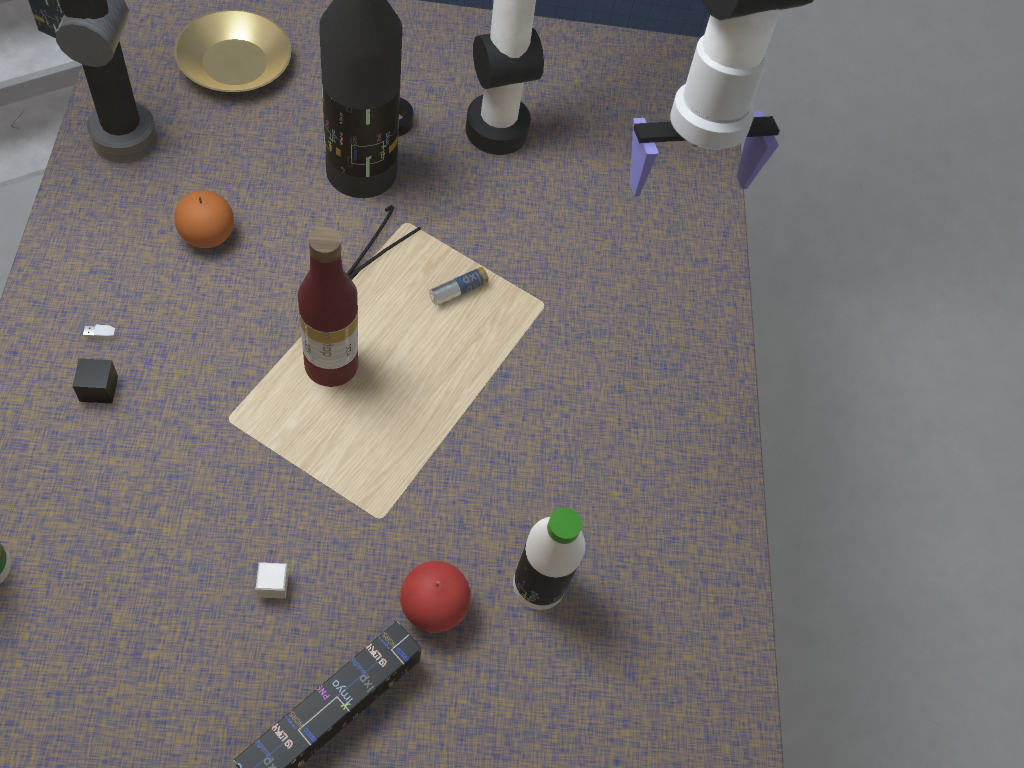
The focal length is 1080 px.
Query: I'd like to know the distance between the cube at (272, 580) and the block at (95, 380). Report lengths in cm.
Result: It's about 29.1 cm.
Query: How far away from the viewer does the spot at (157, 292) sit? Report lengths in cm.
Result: That's 122.9 cm.
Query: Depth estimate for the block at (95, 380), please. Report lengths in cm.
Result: Depth: 112.9 cm.
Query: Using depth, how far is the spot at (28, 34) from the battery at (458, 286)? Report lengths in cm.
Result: Roughly 133.8 cm in a straight line.
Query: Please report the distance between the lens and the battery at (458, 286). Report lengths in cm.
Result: Its depth is about 125.7 cm.
